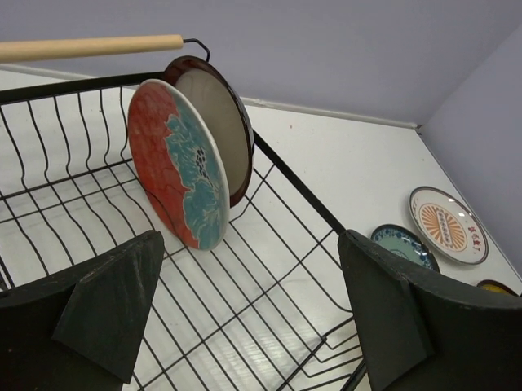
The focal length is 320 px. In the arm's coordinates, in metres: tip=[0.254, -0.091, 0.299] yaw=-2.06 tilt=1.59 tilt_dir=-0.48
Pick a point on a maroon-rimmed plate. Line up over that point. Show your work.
Maroon-rimmed plate: pixel (194, 77)
Where the gripper would land: (174, 368)
Offset right in the picture ~ -0.048 m (as if seen from straight overhead; perspective puts the point's pixel right of the landing spot)
Offset up in the picture ~ 0.277 m
Picture right, in the arm's axes = (cos(yaw), sin(yaw)) = (cos(-2.06), sin(-2.06)) = (-0.470, -0.883)
Picture up, in the arm's axes = (-sin(yaw), cos(yaw)) = (0.883, -0.470)
Move = offset right * picture right + offset up * picture up = -0.048 * (-0.470, -0.883) + 0.277 * (0.883, -0.470) = (0.267, -0.088) m
Target = tip + move = (0.254, -0.091) + (0.267, -0.088) = (0.521, -0.179) m
Length of the move = sqrt(0.267**2 + (-0.088)**2) = 0.281 m
Lined up before the move (within 0.02 m)? 0.281 >= 0.02, so no
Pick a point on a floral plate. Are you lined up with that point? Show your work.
Floral plate: pixel (178, 163)
Where the gripper would land: (174, 368)
Offset right in the picture ~ -0.044 m
Offset up in the picture ~ 0.204 m
Picture right, in the arm's axes = (cos(yaw), sin(yaw)) = (cos(-2.06), sin(-2.06)) = (-0.470, -0.883)
Picture up, in the arm's axes = (-sin(yaw), cos(yaw)) = (0.883, -0.470)
Move = offset right * picture right + offset up * picture up = -0.044 * (-0.470, -0.883) + 0.204 * (0.883, -0.470) = (0.201, -0.057) m
Target = tip + move = (0.254, -0.091) + (0.201, -0.057) = (0.455, -0.148) m
Length of the move = sqrt(0.201**2 + (-0.057)**2) = 0.209 m
Lined up (within 0.02 m)? 0.209 >= 0.02, so no
